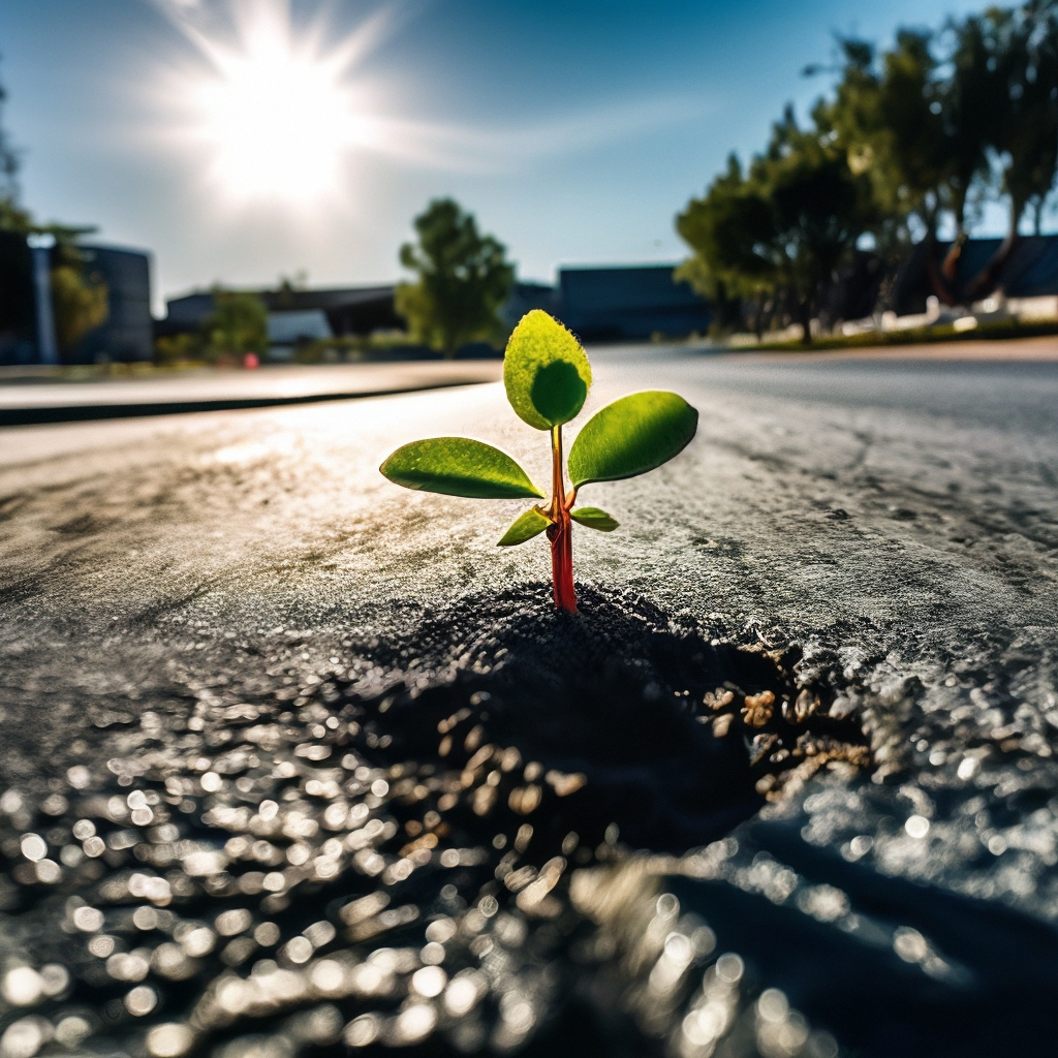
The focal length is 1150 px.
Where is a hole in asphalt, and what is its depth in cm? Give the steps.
Pixel: (598, 720)
Edges: (348, 699), (865, 750)
Apparent size = √((865 - 348)² + (750 - 699)²) = 520 px
Physical size ≈ 10.0 cm
Depth = focal length × physical size / apparent size = 1150 × 10.0 / 520 = 22.1 cm
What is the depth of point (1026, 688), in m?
0.227
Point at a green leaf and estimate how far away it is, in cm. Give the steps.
Pixel: (459, 469)
Edges: (387, 460), (541, 492)
Apparent size = √((541 - 387)² + (492 - 460)²) = 157 px
Physical size ≈ 3.4 cm
Depth = focal length × physical size / apparent size = 1150 × 3.4 / 157 = 24.9 cm
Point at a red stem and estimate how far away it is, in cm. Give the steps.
Pixel: (562, 532)
Edges: (556, 427), (566, 611)
Apparent size = √((566 - 556)² + (611 - 427)²) = 184 px
Physical size ≈ 4.1 cm
Depth = focal length × physical size / apparent size = 1150 × 4.1 / 184 = 25.6 cm
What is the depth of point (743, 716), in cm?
22.6
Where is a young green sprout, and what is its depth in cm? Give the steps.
Pixel: (550, 407)
Edges: (395, 484), (680, 398)
Apparent size = √((680 - 395)² + (484 - 398)²) = 298 px
Physical size ≈ 6.4 cm
Depth = focal length × physical size / apparent size = 1150 × 6.4 / 298 = 24.7 cm
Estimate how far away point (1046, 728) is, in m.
0.212
